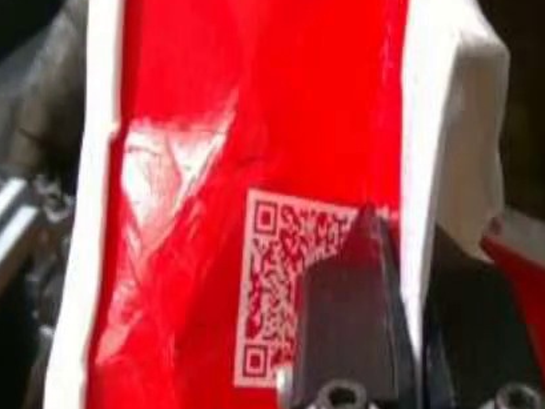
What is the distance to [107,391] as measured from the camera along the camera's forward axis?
0.125 m

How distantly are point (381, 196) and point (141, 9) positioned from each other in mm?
58

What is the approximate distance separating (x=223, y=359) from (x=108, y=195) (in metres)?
0.033

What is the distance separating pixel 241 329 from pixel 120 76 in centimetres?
4.6

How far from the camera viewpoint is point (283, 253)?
0.441 ft

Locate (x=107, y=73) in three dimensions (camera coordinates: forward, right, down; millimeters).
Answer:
(137, -33, -20)

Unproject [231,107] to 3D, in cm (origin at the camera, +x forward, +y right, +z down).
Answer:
(13.7, -0.8, -1.5)

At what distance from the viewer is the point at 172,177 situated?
0.133 m

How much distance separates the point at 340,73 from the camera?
141 millimetres

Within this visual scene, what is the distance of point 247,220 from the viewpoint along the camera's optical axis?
13.3 cm

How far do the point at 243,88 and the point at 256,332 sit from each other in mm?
38

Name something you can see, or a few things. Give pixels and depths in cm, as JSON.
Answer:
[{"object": "wrapper", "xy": [253, 155], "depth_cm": 13.6}]

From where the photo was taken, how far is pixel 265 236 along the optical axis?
0.134 metres

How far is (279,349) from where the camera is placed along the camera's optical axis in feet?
0.434

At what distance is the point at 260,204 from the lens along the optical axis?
5.30 inches
